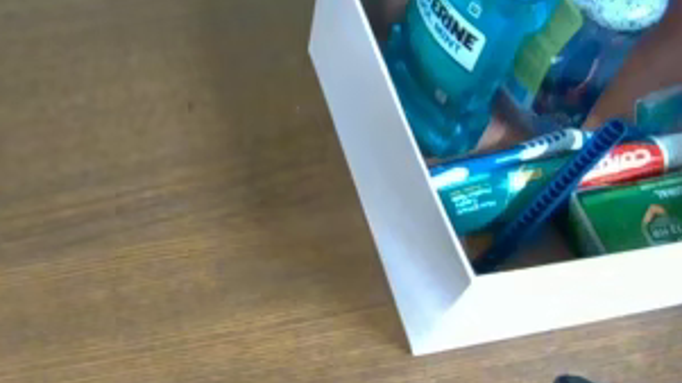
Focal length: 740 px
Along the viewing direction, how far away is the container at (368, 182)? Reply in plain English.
Approximately 38.0 centimeters.

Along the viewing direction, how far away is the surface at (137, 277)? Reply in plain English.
Approximately 35.7 centimeters.

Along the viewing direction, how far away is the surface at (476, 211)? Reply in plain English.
Approximately 39.1 centimeters.

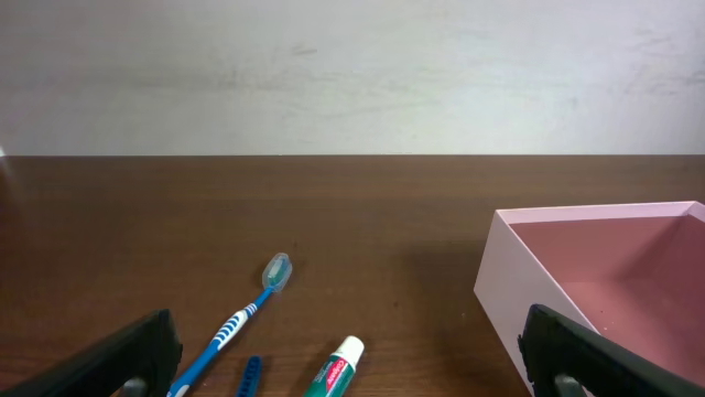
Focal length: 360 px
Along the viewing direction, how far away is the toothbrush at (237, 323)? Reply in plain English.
Approximately 29.0 centimeters.

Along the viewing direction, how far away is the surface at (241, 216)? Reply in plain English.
Approximately 45.5 centimeters.

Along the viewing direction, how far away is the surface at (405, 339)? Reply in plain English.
Approximately 29.7 centimeters.

